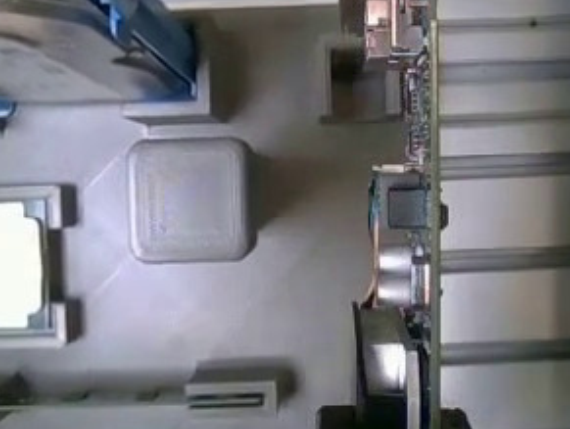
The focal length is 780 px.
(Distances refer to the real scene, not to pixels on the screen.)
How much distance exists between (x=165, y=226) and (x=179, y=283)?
0.143 metres

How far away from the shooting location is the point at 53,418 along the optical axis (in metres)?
0.329

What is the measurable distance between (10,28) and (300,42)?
0.145m

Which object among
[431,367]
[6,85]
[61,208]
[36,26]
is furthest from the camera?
[61,208]

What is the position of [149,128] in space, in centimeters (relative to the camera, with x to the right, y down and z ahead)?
(-5.5, -3.5, 32.0)

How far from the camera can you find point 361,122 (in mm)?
310

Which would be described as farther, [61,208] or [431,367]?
[61,208]

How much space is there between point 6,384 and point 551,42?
26.3 cm

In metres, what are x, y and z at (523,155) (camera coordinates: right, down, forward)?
(0.100, -0.025, 0.318)

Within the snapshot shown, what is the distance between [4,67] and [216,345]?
14.2cm

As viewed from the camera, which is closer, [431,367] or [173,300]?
[431,367]

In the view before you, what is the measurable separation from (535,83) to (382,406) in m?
0.214

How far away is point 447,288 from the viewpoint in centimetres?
32.2

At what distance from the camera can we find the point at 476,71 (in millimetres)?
318

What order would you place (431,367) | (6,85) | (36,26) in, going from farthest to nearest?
(6,85) > (36,26) > (431,367)

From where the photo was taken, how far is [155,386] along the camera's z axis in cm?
32.6

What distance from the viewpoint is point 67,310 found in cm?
32.6

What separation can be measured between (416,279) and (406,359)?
0.019 m

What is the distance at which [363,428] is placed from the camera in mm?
144

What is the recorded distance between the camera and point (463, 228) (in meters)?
0.321

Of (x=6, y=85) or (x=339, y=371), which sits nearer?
(x=6, y=85)

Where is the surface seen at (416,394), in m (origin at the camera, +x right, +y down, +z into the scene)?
(0.024, 0.033, 0.141)

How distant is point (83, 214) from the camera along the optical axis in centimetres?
32.3
